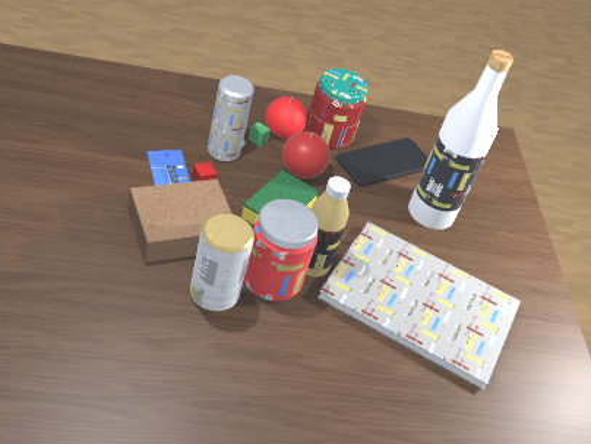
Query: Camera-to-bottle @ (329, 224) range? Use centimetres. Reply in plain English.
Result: Close to 105.9 centimetres.
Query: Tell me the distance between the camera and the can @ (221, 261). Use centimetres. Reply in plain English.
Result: That's 98.1 centimetres.
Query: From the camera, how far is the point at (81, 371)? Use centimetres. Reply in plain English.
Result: The point at (81, 371) sits about 95.1 centimetres away.
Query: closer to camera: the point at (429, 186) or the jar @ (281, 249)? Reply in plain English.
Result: The jar @ (281, 249), by the look of it.
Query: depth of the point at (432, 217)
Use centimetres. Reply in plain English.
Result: Looks like 124.0 centimetres.
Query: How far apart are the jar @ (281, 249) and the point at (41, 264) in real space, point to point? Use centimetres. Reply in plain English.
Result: About 31.5 centimetres, straight-line.
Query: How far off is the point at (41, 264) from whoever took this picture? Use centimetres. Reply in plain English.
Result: That's 104.6 centimetres.
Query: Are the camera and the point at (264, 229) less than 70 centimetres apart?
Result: No.
